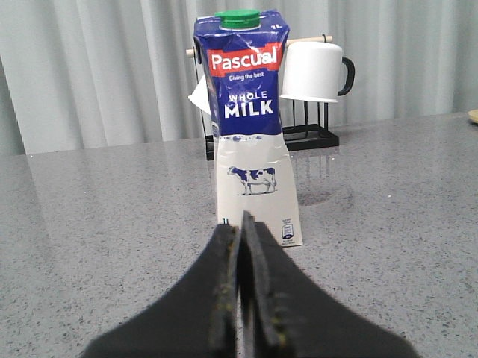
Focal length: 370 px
is the cup more than 7.4 inches across Answer: no
To reach the cup, which is stationary, would the milk carton near <240, 42> move closer to the camera or farther from the camera? Answer: farther
Seen in the photo, is the cup positioned left or right of the milk carton near <240, 42>? Answer: right
